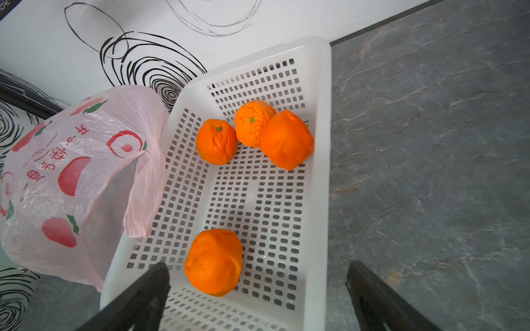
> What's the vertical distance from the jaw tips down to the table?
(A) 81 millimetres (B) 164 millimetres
B
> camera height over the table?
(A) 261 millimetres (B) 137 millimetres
A
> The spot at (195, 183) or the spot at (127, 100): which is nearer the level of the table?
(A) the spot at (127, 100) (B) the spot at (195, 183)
B
